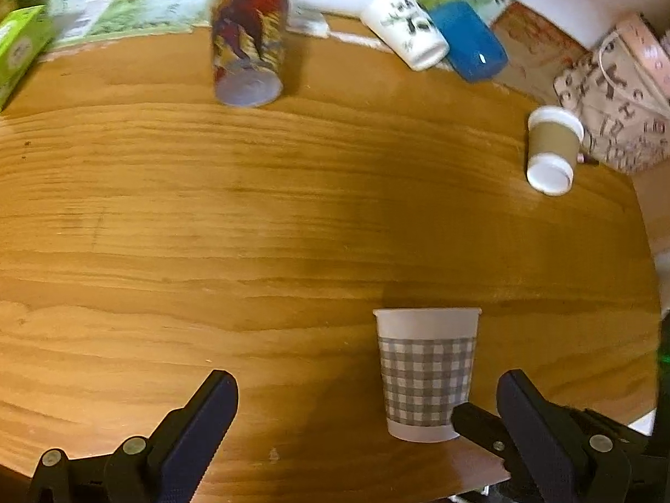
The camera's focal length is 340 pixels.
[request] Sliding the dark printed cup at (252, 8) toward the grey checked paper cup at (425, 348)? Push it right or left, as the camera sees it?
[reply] right
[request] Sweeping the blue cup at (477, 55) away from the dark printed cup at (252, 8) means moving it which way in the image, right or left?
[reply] right
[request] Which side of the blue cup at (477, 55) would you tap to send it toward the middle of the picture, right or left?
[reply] right
